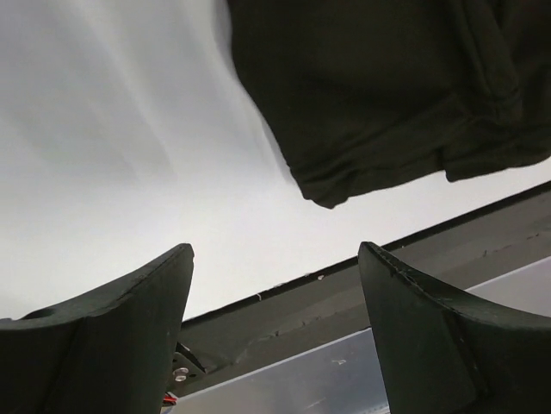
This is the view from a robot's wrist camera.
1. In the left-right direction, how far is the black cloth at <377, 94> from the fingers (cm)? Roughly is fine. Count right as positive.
+5
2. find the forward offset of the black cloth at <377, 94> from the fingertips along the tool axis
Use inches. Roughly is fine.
3
